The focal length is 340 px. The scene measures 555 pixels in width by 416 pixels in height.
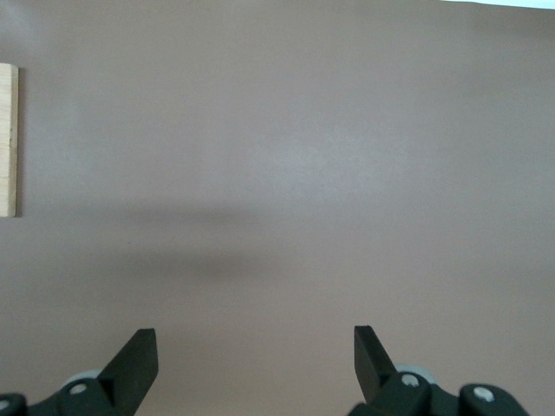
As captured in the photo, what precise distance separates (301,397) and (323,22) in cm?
62.8

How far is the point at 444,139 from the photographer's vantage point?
0.555m

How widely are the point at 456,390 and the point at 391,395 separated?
617mm

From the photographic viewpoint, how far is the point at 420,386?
0.329 ft

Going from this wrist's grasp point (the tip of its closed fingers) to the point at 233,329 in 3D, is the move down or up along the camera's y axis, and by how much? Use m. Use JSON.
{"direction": "down", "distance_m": 0.143}

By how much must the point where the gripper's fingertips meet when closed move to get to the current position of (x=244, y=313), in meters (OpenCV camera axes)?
(-0.047, 0.115, 0.400)

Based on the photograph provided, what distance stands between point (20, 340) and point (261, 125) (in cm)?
53.9

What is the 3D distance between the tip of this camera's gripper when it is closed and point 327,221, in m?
0.407

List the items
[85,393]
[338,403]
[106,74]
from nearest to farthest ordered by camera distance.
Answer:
1. [85,393]
2. [106,74]
3. [338,403]

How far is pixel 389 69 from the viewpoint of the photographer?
545 mm

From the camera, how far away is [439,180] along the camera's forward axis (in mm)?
559

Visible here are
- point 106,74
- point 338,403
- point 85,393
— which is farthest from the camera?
point 338,403

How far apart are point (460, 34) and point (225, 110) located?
0.404 meters

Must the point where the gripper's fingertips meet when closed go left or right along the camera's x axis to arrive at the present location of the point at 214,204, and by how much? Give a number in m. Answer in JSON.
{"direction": "left", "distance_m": 0.096}

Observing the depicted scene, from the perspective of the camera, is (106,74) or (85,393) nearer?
(85,393)

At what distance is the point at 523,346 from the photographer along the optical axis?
1.906 feet

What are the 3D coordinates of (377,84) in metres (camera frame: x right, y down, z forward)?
(0.160, -0.204, 0.546)

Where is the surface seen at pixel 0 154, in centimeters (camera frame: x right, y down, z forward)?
(-43.6, -8.6, 51.9)

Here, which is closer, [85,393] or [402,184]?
[85,393]

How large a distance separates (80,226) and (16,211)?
10.5 cm

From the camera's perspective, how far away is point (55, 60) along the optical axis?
530 millimetres

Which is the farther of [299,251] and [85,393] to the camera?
[299,251]

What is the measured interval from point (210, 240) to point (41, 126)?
328 millimetres

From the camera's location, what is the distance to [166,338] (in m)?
0.563

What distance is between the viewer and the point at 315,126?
1.798 feet

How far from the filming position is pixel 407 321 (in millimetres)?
572

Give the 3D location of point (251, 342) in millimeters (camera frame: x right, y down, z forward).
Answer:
(-48, 226, 567)
